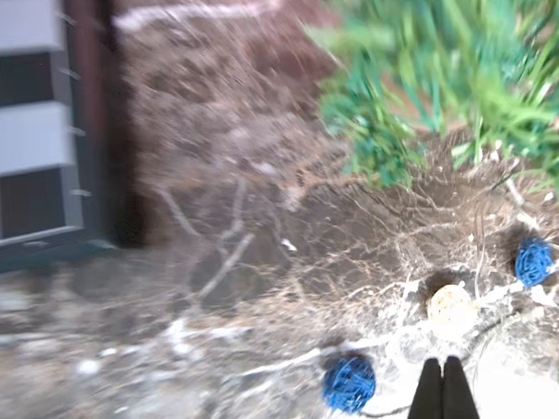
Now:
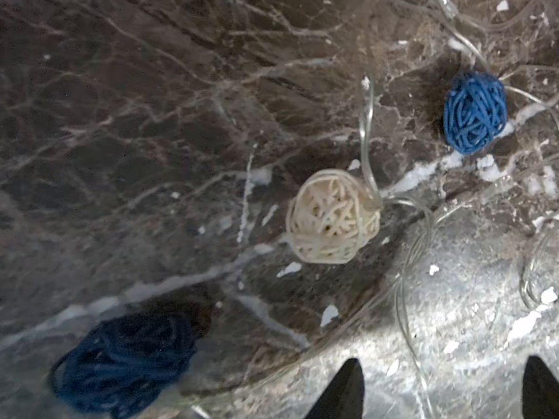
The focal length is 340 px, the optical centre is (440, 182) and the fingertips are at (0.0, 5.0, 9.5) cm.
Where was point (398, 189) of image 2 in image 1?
[484, 301]
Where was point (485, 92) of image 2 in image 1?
[540, 252]
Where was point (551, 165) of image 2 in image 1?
out of view
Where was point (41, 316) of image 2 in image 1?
[301, 352]
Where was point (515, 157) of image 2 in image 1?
[556, 288]
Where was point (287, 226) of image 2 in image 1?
[426, 317]
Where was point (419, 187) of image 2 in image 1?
[496, 301]
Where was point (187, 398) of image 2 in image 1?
[359, 418]
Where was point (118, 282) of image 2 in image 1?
[337, 338]
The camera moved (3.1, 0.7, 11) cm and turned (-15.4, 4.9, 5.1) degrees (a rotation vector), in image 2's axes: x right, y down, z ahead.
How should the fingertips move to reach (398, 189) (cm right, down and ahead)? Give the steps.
Same point in image 1: (484, 301)
Lens distortion: small
Without the rotation = (484, 301) rotated by (15.4, -4.9, -5.1) degrees = (459, 202)
Disparity in x = 459 - 398 = 61 px
Pixels from centre = 459 - 440 = 19 px
Depth = (focal length * move right - pixels from centre * move ahead) / disparity = (340 * 3.1 - 19 * 11) / 61 = (1054 - 209) / 61 = 845 / 61 = 13.9 cm
Right of the camera = (x - centre x) * depth / focal length = (398 - 440) * 13.9 / 340 = -1.7 cm
Down from the camera = (y - centre y) * depth / focal length = (189 - 182) * 13.9 / 340 = 0.3 cm
From the fingertips = (right, down, depth) - fingertips = (-1.7, 0.3, 13.9) - (0.0, 5.0, 9.5) = (-1.7, -4.7, 4.4) cm
Between the fingers? no
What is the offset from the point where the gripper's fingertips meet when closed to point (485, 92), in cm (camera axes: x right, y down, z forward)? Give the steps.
Same point in image 1: (540, 252)
Lens distortion: small, but non-square pixels can throw off triangulation
Depth by eye: about 12.4 cm
Right of the camera: about 1.6 cm
Down from the camera: about -3.1 cm
From the fingertips = (right, down, depth) - fingertips = (1.6, -3.1, 12.4) - (0.0, 5.0, 9.5) = (1.6, -8.1, 2.9) cm
Between the fingers? no
